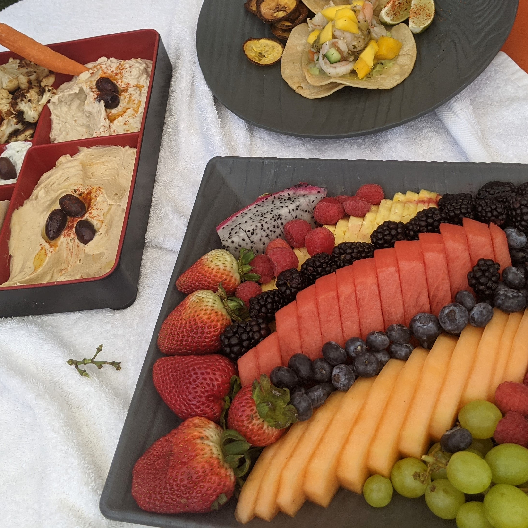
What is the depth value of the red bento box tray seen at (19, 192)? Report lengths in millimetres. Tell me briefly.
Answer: Approximately 610 millimeters.
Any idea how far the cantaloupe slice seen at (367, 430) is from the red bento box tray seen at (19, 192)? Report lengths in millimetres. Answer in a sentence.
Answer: That's roughly 334 millimeters.
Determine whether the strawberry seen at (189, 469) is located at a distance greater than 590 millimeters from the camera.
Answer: no
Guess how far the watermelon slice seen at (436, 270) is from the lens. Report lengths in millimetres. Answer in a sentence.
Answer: The watermelon slice seen at (436, 270) sits about 474 millimeters away.
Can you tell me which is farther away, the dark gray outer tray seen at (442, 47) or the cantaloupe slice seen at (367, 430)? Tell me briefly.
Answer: The dark gray outer tray, by depth.
